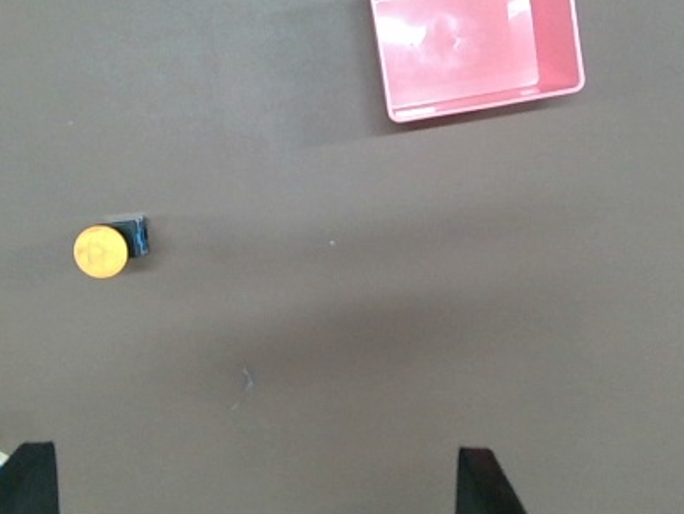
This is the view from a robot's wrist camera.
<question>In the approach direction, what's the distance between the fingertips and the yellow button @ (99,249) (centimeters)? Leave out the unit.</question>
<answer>33.0</answer>
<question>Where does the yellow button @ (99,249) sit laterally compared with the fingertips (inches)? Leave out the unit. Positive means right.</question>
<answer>-5.4</answer>
